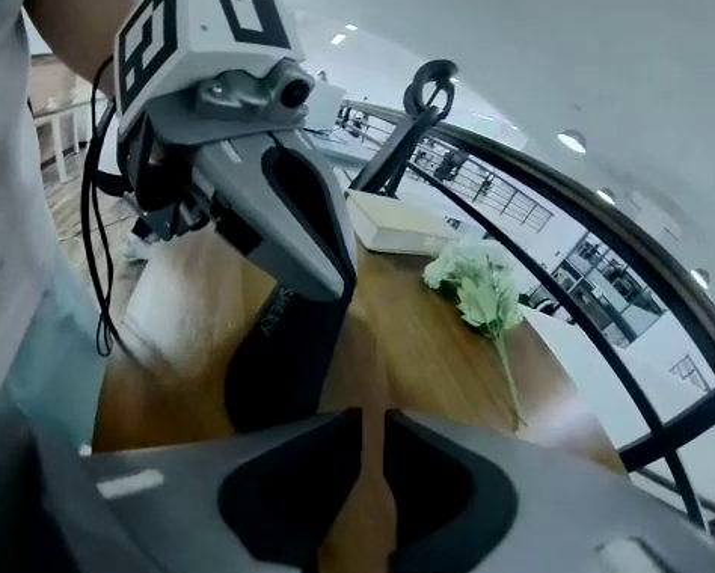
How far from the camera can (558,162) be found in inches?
140.90

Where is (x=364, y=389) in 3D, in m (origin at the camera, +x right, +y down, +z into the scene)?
(0.005, 0.093, 0.193)

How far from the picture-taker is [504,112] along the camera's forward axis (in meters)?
3.455

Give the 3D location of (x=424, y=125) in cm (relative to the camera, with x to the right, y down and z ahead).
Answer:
(14.6, -37.0, 45.1)

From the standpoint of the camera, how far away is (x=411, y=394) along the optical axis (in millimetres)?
200

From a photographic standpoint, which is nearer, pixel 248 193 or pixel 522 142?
pixel 248 193

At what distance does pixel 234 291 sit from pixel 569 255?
6.659m

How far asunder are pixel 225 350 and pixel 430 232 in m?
0.362

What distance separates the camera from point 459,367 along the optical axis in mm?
243

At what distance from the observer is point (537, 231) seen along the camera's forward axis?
16.045 feet

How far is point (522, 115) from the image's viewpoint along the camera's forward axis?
125.97 inches

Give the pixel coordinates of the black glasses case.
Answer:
[276,365]

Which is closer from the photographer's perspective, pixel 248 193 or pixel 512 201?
pixel 248 193

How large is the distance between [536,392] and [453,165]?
505.8 cm

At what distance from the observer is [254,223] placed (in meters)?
0.098

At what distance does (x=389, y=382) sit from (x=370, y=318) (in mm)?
80

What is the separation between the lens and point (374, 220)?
361 mm

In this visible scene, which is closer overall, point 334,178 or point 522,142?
point 334,178
